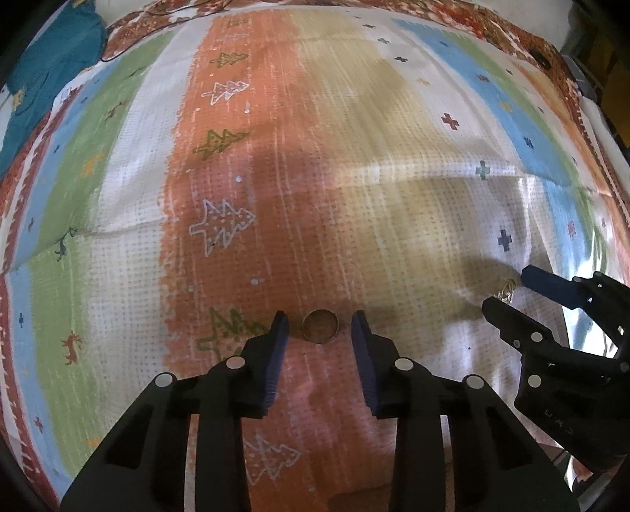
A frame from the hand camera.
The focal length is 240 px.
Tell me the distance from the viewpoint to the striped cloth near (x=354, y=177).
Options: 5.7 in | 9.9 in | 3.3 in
5.7 in
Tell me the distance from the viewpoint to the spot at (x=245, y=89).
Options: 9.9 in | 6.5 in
6.5 in
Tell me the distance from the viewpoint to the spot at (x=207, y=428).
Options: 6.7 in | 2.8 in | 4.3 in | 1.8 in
1.8 in
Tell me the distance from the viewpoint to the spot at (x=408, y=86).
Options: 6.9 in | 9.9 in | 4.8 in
6.9 in
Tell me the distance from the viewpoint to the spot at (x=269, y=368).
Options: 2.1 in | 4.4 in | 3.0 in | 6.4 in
3.0 in
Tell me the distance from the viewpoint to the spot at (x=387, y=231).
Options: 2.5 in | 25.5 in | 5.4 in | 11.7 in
5.4 in
